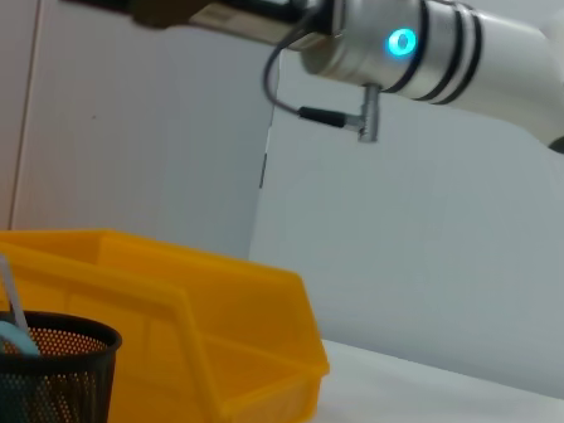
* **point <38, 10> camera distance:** 569 mm
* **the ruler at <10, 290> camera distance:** 323 mm
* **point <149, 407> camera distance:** 445 mm
